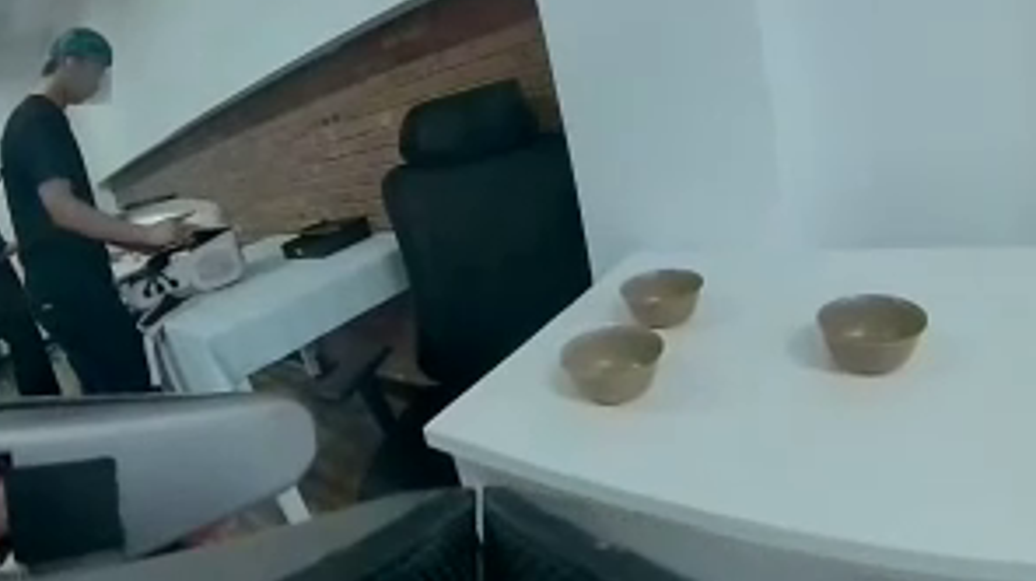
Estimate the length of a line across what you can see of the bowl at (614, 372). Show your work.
Actual size ≈ 10.1 cm
Edges: (565, 365), (656, 365)
Apparent size = 656 - 565 = 91 px
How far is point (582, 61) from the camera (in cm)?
97.9
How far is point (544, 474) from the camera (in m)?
0.48
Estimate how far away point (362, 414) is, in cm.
211.0
